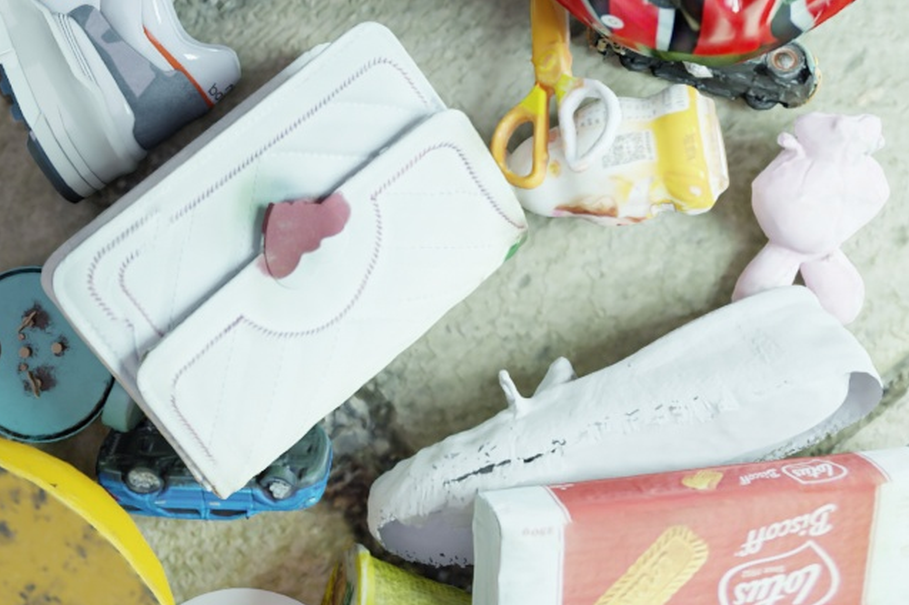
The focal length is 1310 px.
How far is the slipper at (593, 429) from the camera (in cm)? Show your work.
Opposite edges: (366, 517), (861, 345)
Real size across the line of sight ≈ 25.3 cm
Apparent size = √((861 - 366)² + (517 - 345)²) = 524 px
Depth = focal length · real size / apparent size = 1310 · 25.3 / 524 = 63.2 cm
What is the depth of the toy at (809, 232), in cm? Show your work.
Opposite edges: (875, 116), (835, 318)
Real size across the line of sight ≈ 9.9 cm
Apparent size = √((875 - 835)² + (318 - 116)²) = 206 px
Depth = focal length · real size / apparent size = 1310 · 9.9 / 206 = 63.0 cm
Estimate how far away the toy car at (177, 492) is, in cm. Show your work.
Opposite edges: (96, 464), (330, 474)
Real size across the line of sight ≈ 11.9 cm
Apparent size = √((330 - 96)² + (474 - 464)²) = 234 px
Depth = focal length · real size / apparent size = 1310 · 11.9 / 234 = 66.6 cm
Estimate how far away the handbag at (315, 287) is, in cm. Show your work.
Opposite edges: (125, 392), (466, 115)
Real size across the line of sight ≈ 20.5 cm
Apparent size = √((466 - 125)² + (392 - 115)²) = 439 px
Depth = focal length · real size / apparent size = 1310 · 20.5 / 439 = 61.2 cm
